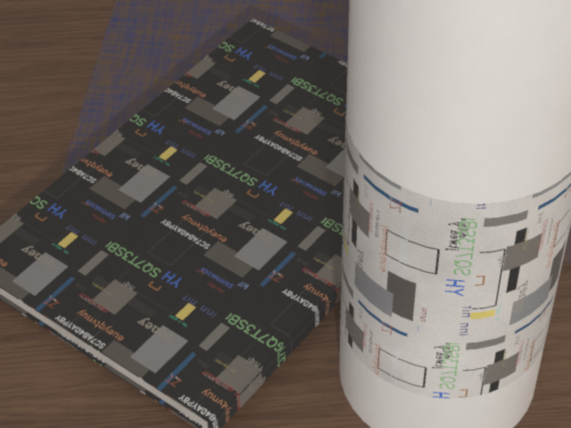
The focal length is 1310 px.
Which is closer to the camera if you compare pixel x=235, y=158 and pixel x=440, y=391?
Pixel x=440, y=391

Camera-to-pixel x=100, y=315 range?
595 millimetres

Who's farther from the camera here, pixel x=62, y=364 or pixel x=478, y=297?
Pixel x=62, y=364

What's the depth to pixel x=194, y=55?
736 millimetres

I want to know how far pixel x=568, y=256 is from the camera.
631 millimetres

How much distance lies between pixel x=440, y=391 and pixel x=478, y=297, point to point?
61 millimetres

